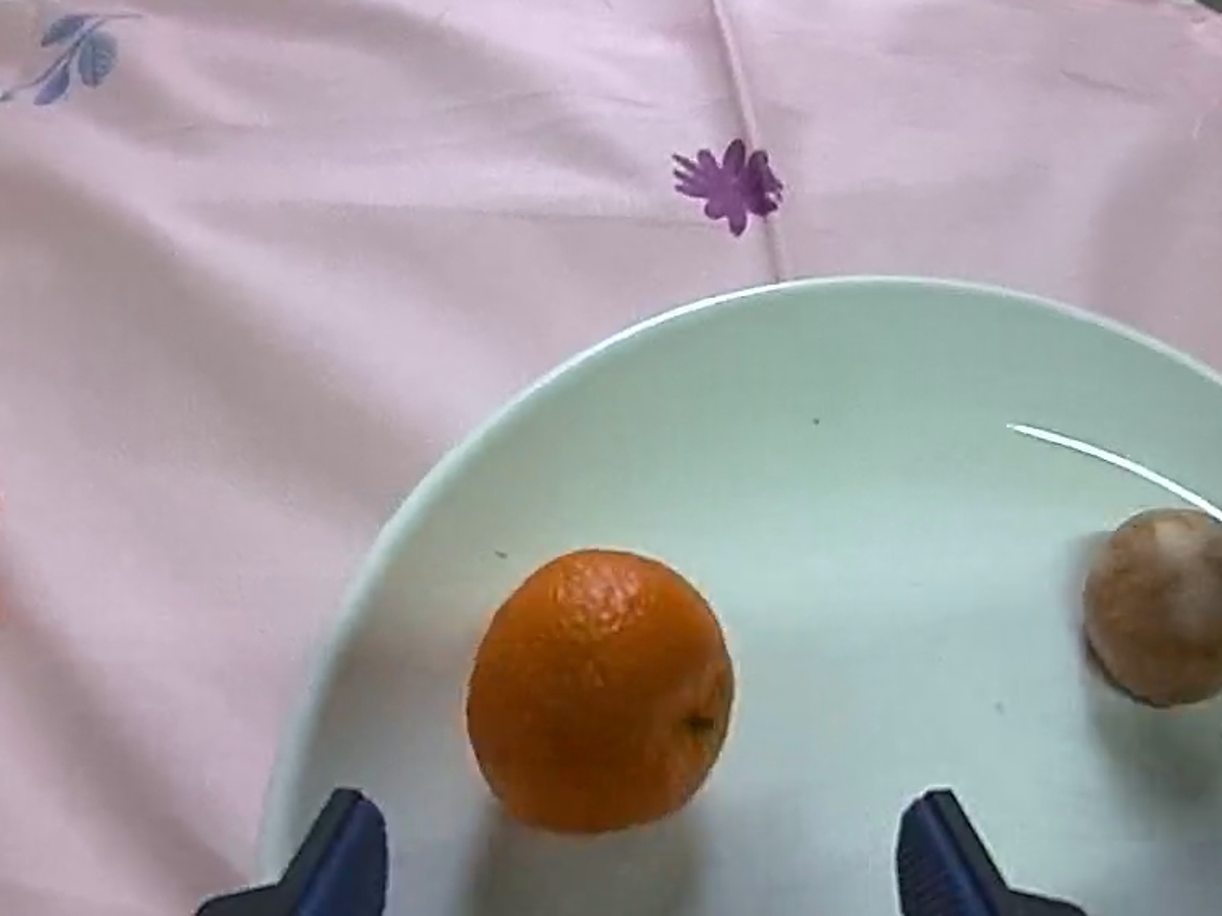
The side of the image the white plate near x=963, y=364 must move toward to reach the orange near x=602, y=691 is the left.
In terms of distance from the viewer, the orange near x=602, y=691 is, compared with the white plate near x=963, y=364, closer.
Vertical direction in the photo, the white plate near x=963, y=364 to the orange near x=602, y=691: down.
